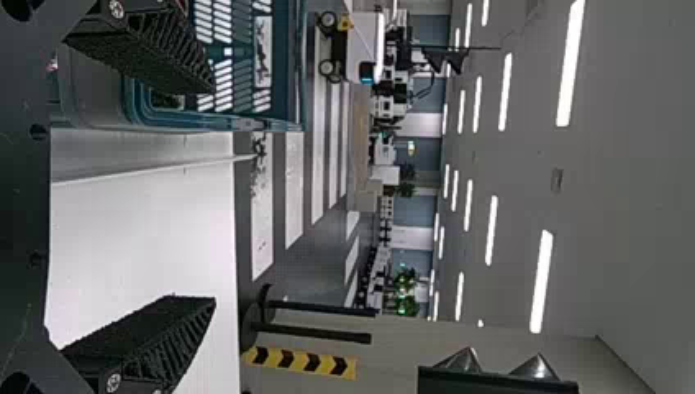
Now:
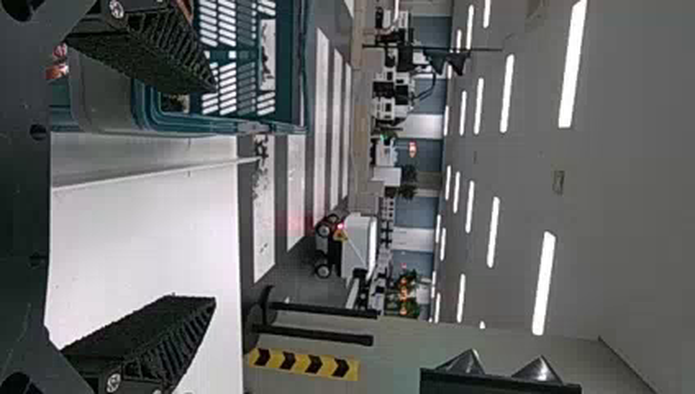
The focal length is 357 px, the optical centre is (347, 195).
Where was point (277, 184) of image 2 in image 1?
[276, 182]
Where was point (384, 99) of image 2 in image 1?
[382, 97]
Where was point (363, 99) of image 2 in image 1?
[361, 97]
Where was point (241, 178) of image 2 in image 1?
[238, 176]
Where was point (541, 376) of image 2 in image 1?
[539, 374]
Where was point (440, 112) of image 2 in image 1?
[438, 110]
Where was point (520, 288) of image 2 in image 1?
[518, 286]
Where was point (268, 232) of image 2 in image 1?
[266, 230]
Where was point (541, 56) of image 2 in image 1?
[540, 55]
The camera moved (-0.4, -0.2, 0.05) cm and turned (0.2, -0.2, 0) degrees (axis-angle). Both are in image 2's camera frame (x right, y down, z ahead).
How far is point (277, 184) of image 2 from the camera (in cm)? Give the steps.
In image 1: (276, 182)
Lens distortion: small
Corrected for the turn = (276, 182) rotated by (-0.2, 0.2, 0) degrees = (277, 183)
Parallax in y = 183 - 184 = -1 px, too small to triangulate
Estimated depth ~ 297.0 cm
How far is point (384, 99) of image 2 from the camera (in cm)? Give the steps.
In image 1: (382, 97)
Lens distortion: small
Corrected for the turn = (382, 97) rotated by (-0.2, 0.2, 0) degrees = (383, 98)
Parallax in x = 383 - 384 = -1 px, too small to triangulate
Estimated depth ~ 892.2 cm
